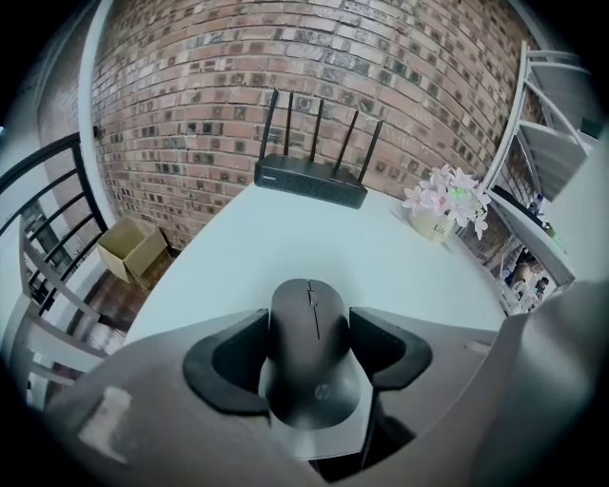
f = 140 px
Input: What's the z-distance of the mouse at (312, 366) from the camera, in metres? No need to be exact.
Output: About 0.08 metres
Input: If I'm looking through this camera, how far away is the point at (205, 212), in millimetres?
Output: About 638 millimetres
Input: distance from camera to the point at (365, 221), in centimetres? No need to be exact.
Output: About 29 centimetres
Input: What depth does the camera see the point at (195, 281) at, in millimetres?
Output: About 112 millimetres
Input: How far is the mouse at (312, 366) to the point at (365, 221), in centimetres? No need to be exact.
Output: About 27 centimetres
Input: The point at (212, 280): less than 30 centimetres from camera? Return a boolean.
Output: True
